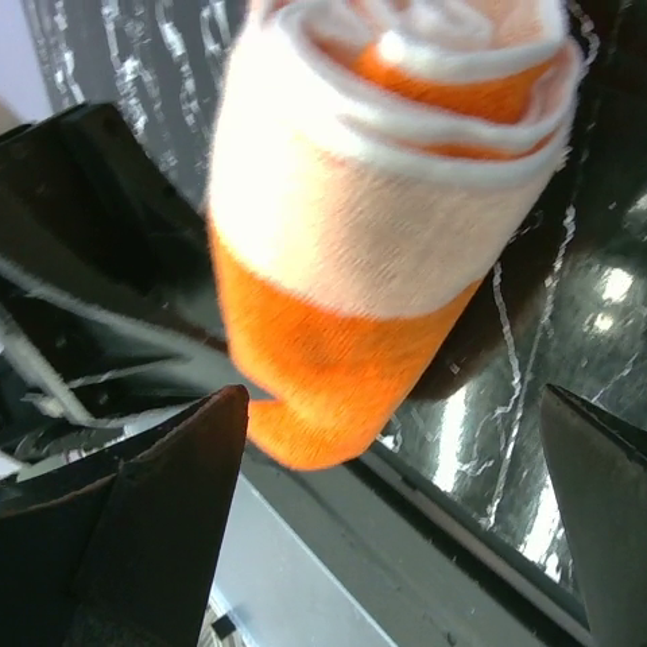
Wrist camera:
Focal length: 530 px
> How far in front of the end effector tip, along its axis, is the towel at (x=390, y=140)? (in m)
0.011m
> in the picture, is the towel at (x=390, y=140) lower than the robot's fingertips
no
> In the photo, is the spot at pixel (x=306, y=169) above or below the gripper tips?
above
